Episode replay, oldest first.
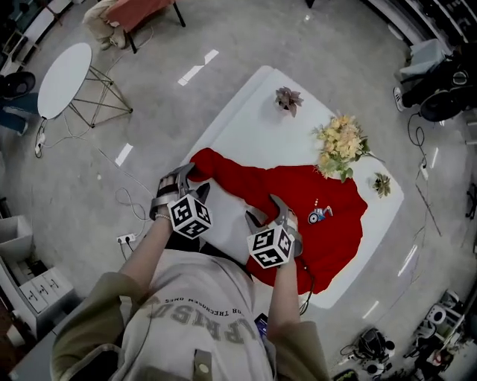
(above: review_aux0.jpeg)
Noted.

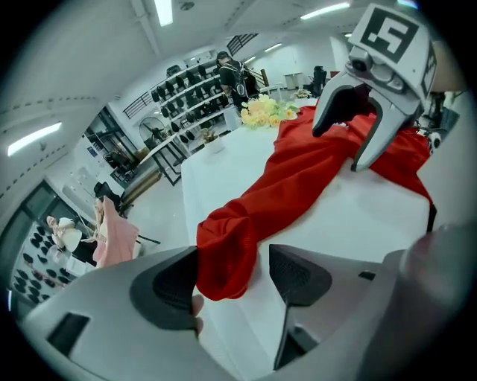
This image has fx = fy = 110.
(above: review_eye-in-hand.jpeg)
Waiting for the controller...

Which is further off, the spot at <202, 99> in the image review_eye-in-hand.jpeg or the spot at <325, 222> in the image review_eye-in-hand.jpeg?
the spot at <202, 99> in the image review_eye-in-hand.jpeg

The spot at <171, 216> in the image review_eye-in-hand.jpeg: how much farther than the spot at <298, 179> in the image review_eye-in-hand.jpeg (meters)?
1.417 m

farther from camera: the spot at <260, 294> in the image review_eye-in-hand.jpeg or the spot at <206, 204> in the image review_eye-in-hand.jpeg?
the spot at <206, 204> in the image review_eye-in-hand.jpeg

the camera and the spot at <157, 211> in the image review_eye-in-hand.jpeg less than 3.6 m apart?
yes

